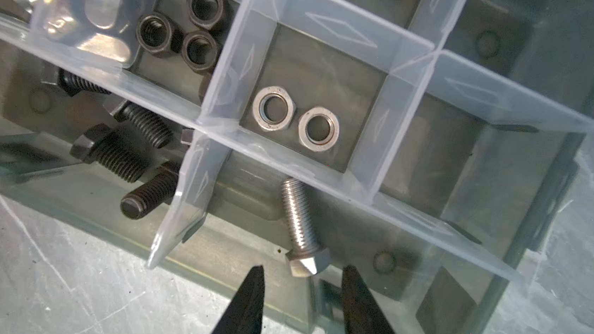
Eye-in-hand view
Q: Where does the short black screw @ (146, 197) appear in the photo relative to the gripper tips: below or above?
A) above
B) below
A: A) above
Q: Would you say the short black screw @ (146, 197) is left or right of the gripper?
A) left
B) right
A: A) left
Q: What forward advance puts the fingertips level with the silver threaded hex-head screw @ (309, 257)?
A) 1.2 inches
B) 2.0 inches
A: A) 1.2 inches
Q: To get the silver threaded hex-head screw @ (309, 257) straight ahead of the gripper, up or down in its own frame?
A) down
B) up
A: A) down
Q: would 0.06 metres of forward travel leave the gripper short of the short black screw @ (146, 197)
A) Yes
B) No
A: B) No
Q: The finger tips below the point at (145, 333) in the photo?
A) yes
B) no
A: B) no
